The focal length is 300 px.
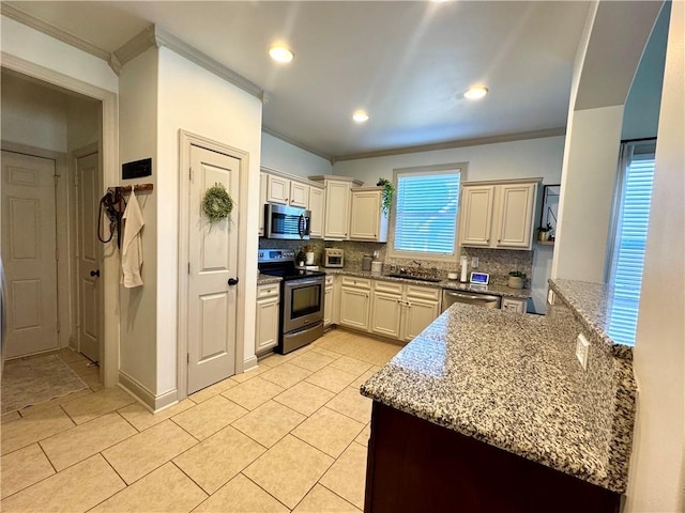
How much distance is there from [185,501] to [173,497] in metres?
0.08

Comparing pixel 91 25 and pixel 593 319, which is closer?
pixel 593 319

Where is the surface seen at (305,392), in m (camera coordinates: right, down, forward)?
(-0.33, 1.22, 2.64)

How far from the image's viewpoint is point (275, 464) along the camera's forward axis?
1.82 m

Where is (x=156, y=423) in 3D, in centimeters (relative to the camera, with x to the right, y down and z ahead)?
(-134, 121, 213)

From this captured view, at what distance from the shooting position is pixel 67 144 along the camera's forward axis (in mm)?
3160

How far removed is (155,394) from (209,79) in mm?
2525

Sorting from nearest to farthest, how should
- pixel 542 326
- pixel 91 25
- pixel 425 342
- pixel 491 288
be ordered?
pixel 425 342 < pixel 542 326 < pixel 91 25 < pixel 491 288

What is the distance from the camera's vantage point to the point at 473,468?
82 cm

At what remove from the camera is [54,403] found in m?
2.30

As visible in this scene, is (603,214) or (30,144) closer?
(603,214)

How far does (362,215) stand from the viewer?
14.9 feet

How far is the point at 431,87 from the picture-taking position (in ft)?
8.65

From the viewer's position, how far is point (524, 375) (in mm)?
1086

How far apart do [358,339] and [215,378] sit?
78.2 inches

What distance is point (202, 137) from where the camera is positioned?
238 centimetres

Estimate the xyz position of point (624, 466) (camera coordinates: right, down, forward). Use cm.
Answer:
(60, 45, 62)

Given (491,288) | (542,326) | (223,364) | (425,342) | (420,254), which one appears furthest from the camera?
(420,254)

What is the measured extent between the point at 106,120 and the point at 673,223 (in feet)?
10.7

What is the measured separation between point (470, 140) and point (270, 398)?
12.8ft

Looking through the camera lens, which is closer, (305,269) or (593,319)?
(593,319)

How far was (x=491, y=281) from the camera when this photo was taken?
3.85m

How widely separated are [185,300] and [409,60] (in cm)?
257
